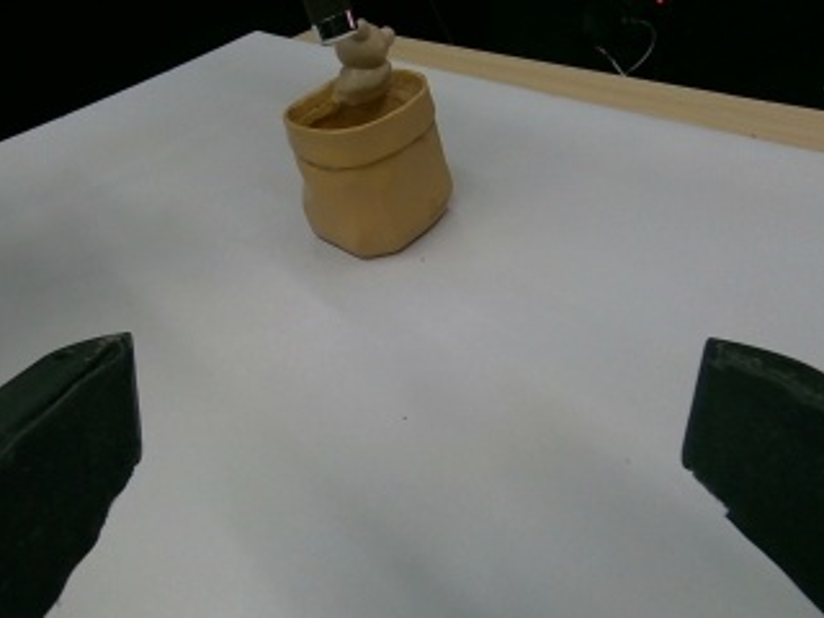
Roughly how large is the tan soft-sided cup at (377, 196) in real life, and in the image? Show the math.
True span: about 8.7 cm
Edge pixels: (357, 106), (391, 254)
Span in pixels = sqrt((391 - 357)^2 + (254 - 106)^2) = 152 px
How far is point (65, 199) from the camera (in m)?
0.437
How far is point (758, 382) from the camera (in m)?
0.071
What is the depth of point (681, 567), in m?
0.171
